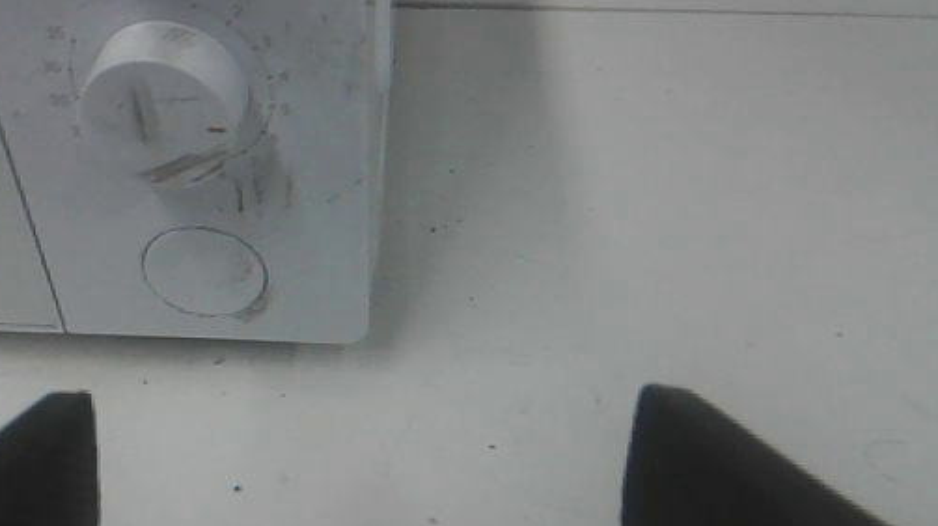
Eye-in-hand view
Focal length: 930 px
Prompt: If I wanted my jaws lined up with the microwave @ (75, 40), how far would I slide sideways? [cm] A rough figure will do.
Response: Left 6cm

Prompt: Distance of the microwave @ (75, 40) from the lens? [cm] A rough figure will do.
Response: 22cm

Prompt: how far left-right is the round button @ (200, 269) relative to the hand
[cm] A rough figure will do.
Response: Left 4cm

Prompt: How far should the end effector advance along its axis to be level with the round button @ (200, 269)? [cm] A rough figure will do.
Response: 14cm

